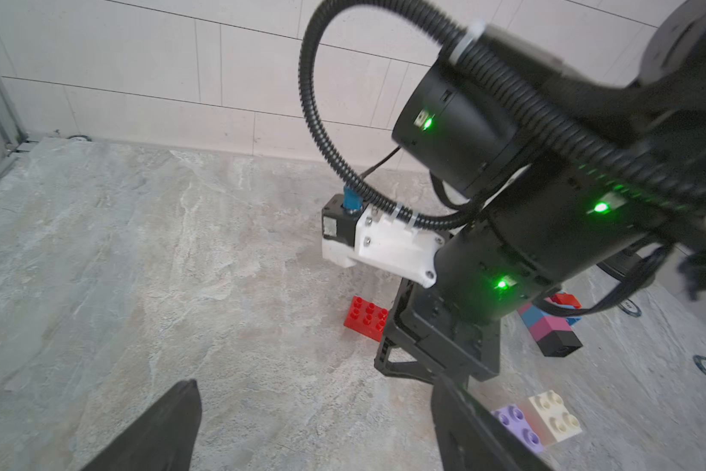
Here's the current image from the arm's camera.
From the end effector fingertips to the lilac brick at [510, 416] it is 213 mm.
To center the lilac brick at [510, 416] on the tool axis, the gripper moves 149 mm right and 134 mm down.
